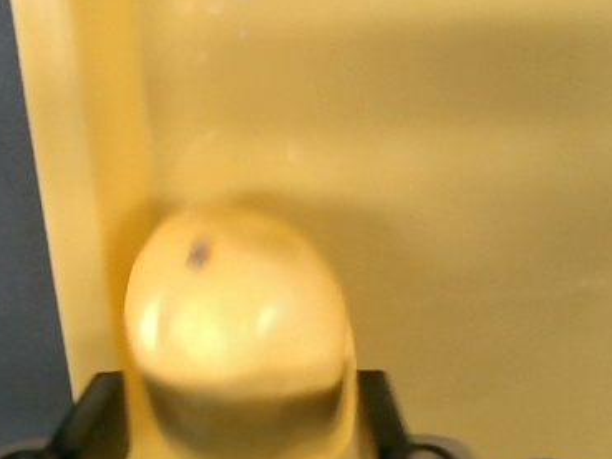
> In 3D, how far are the fingertips from the potato? A rough figure will do.
4cm
